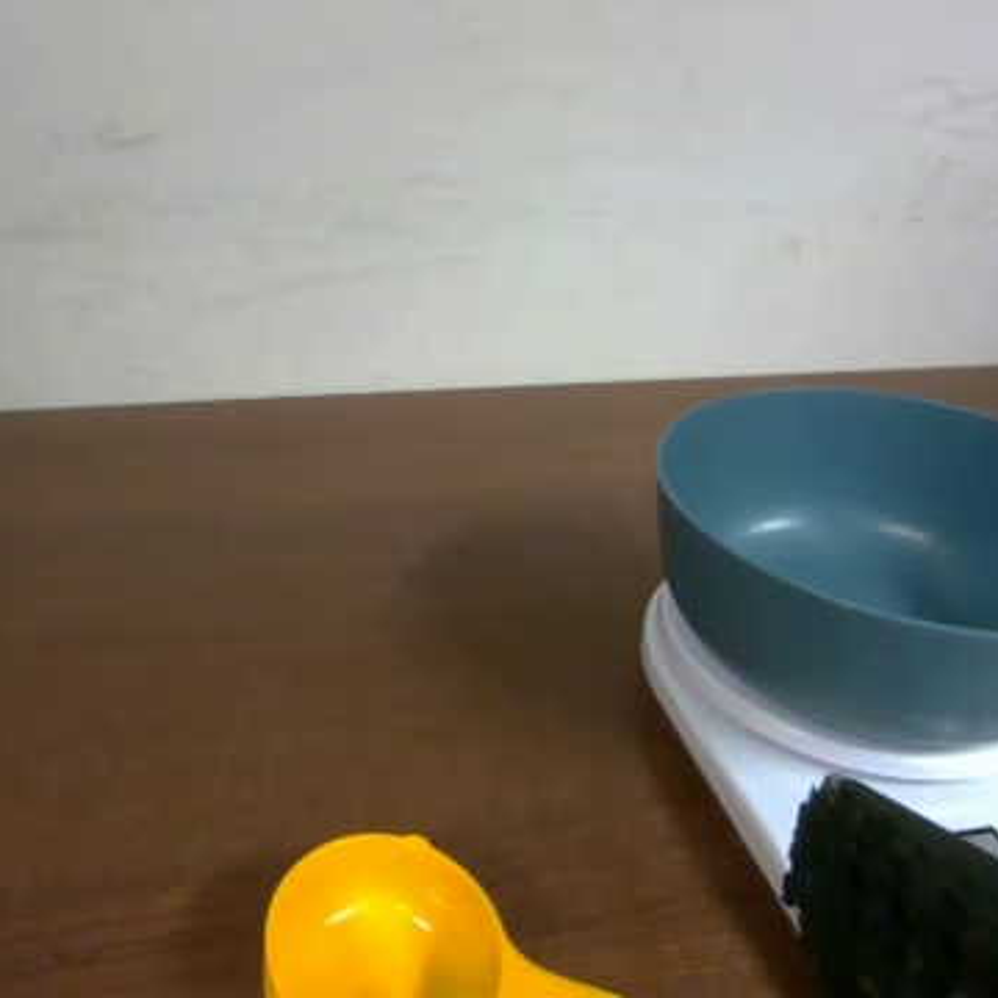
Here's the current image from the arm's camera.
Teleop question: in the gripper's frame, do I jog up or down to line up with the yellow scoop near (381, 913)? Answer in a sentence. To aim directly at the yellow scoop near (381, 913), the end effector must shift, in its own frame, down.
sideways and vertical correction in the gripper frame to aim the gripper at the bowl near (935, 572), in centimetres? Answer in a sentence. To line the gripper up with the bowl near (935, 572) in its own frame, it should move 22.3 cm to the right and 11.6 cm down.
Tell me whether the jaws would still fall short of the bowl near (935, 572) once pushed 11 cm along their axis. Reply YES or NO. YES
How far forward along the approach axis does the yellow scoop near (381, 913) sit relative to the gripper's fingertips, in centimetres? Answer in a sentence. Ignoring sideways offset, the yellow scoop near (381, 913) is ahead of the fingertips along the gripper's axis by 10.5 cm.
